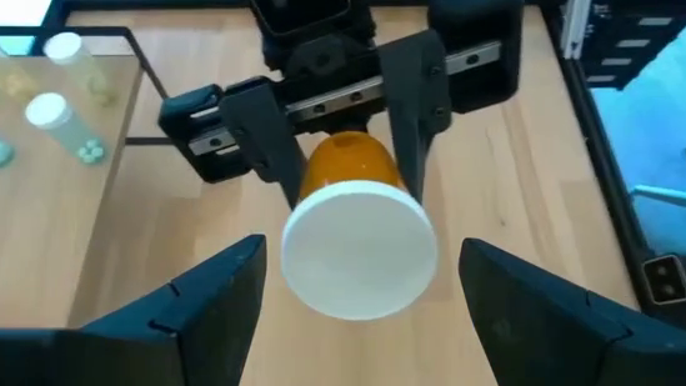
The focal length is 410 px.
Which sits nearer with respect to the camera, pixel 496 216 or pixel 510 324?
pixel 510 324

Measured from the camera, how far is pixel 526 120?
0.530 m

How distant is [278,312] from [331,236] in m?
0.327

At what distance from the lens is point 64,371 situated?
3.5cm

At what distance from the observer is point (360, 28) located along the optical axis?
0.687 feet

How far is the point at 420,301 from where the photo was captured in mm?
424

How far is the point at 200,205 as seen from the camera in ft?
1.526

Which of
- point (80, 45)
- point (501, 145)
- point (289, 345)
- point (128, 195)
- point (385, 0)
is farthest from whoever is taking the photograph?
point (385, 0)

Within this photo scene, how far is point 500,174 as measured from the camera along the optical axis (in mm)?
494

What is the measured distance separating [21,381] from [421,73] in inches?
6.99

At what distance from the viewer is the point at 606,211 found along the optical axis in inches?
18.83

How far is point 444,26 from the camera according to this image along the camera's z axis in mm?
191

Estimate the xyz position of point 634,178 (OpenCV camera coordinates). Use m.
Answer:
(1.014, -0.053, 1.435)

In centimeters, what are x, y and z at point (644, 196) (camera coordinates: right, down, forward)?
(100.7, 1.2, 138.0)

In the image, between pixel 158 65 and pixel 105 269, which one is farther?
pixel 158 65

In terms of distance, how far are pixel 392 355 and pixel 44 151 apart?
0.361 meters

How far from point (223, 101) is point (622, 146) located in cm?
168.5

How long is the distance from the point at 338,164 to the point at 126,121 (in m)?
0.276

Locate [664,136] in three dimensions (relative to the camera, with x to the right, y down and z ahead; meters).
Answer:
(1.177, -0.207, 1.509)

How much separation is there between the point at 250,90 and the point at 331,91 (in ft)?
0.145

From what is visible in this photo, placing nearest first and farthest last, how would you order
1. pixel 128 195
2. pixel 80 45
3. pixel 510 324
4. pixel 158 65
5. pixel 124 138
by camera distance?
pixel 510 324 → pixel 80 45 → pixel 124 138 → pixel 128 195 → pixel 158 65

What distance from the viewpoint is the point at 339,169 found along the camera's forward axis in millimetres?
139

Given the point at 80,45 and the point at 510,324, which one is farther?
the point at 80,45
